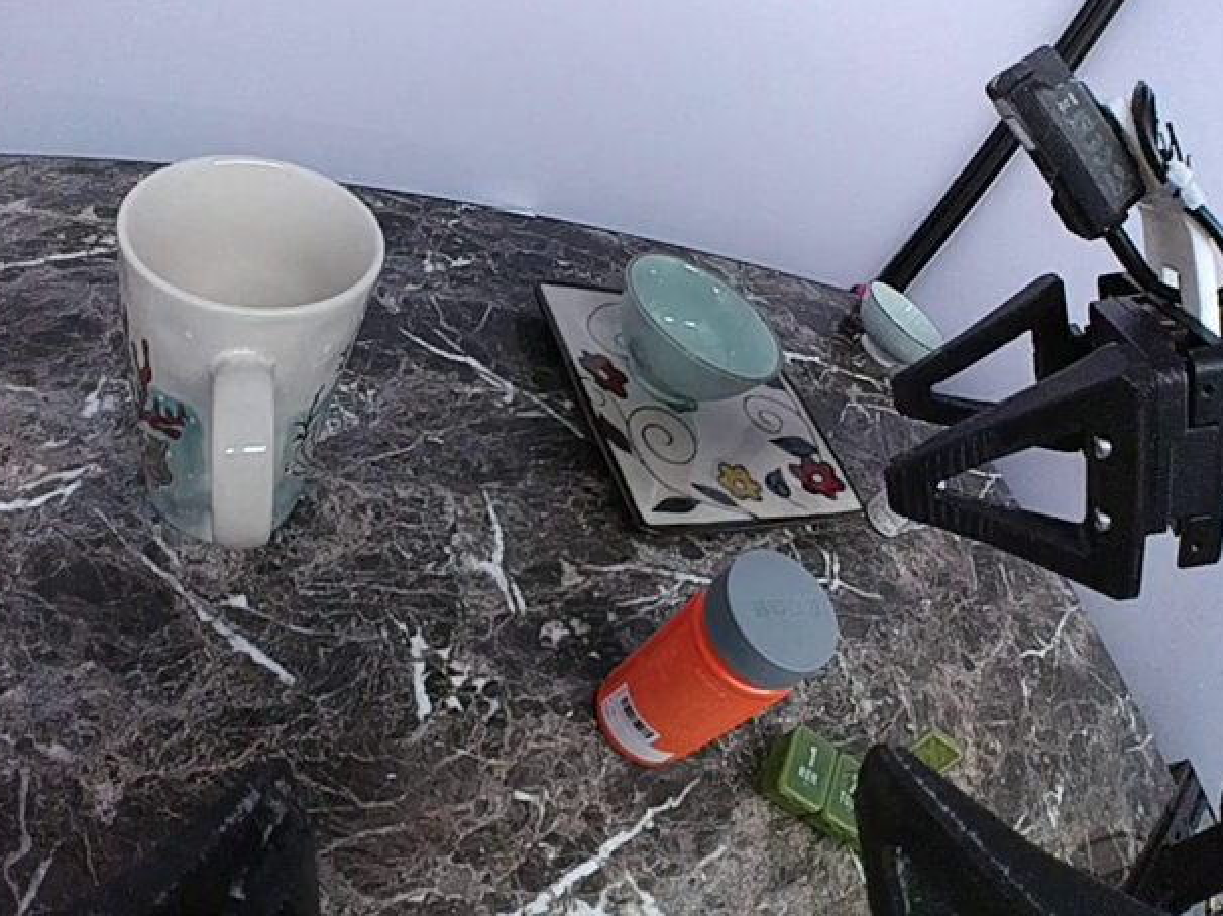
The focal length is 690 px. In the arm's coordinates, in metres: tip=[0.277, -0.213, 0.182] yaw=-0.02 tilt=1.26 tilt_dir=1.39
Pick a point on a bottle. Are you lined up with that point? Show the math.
Bottle: pixel (753, 634)
Going straight down, the gripper lands at: (376, 907)
Gap right in the picture ≈ 0.095 m
Gap up in the picture ≈ 0.084 m
Picture right, in the arm's axes = (cos(yaw), sin(yaw)) = (cos(-0.02), sin(-0.02)) = (1.000, -0.020)
Picture up, in the arm's axes = (-sin(yaw), cos(yaw)) = (0.020, 1.000)
Move = gap right × picture right + gap up × picture up = 0.095 × (1.000, -0.020) + 0.084 × (0.020, 1.000) = (0.097, 0.082) m
Goal = tip + move = (0.277, -0.213) + (0.097, 0.082) = (0.374, -0.131) m
Distance to move = √(0.097² + 0.082²) = 0.127 m
Lined up (within 0.02 m)? 0.127 ≥ 0.02, so no
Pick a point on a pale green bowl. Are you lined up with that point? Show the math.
Pale green bowl: pixel (681, 362)
Going straight down, the gripper lands at: (376, 907)
Gap right in the picture ≈ 0.118 m
Gap up in the picture ≈ 0.292 m
Picture right, in the arm's axes = (cos(yaw), sin(yaw)) = (cos(-0.02), sin(-0.02)) = (1.000, -0.020)
Picture up, in the arm's axes = (-sin(yaw), cos(yaw)) = (0.020, 1.000)
Move = gap right × picture right + gap up × picture up = 0.118 × (1.000, -0.020) + 0.292 × (0.020, 1.000) = (0.124, 0.290) m
Goal = tip + move = (0.277, -0.213) + (0.124, 0.290) = (0.401, 0.077) m
Distance to move = √(0.124² + 0.290²) = 0.315 m
Lined up (within 0.02 m)? 0.315 ≥ 0.02, so no
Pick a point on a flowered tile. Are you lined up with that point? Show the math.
Flowered tile: pixel (747, 461)
Going straight down, the gripper lands at: (376, 907)
Gap right in the picture ≈ 0.201 m
Gap up in the picture ≈ 0.290 m
Picture right, in the arm's axes = (cos(yaw), sin(yaw)) = (cos(-0.02), sin(-0.02)) = (1.000, -0.020)
Picture up, in the arm's axes = (-sin(yaw), cos(yaw)) = (0.020, 1.000)
Move = gap right × picture right + gap up × picture up = 0.201 × (1.000, -0.020) + 0.290 × (0.020, 1.000) = (0.207, 0.286) m
Goal = tip + move = (0.277, -0.213) + (0.207, 0.286) = (0.484, 0.073) m
Distance to move = √(0.207² + 0.286²) = 0.353 m
Lined up (within 0.02 m)? 0.353 ≥ 0.02, so no
